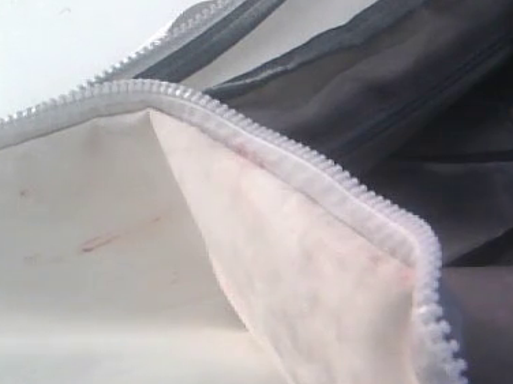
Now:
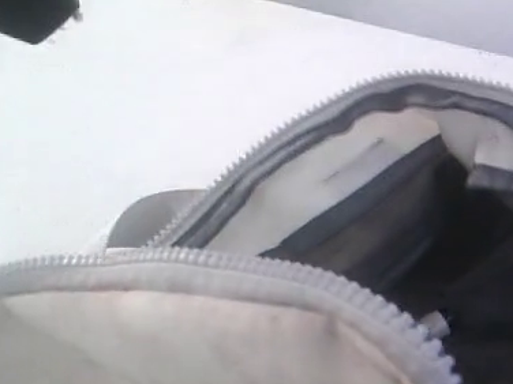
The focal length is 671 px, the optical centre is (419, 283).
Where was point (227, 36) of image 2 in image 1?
out of view
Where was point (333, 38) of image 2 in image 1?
out of view
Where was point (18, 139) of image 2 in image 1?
out of view
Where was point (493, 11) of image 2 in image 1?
out of view
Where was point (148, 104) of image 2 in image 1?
out of view
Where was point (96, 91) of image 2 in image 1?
out of view
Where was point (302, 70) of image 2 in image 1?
out of view
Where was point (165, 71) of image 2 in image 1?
out of view
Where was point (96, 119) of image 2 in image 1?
out of view
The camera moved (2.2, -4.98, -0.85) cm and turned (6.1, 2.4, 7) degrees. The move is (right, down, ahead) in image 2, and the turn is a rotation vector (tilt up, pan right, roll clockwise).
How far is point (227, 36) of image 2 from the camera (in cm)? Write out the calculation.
Match in image 1: out of view, so can't triangulate
Depth ≈ 58.8 cm
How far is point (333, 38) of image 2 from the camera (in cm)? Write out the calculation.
Match in image 1: out of view, so can't triangulate
Depth ≈ 57.7 cm
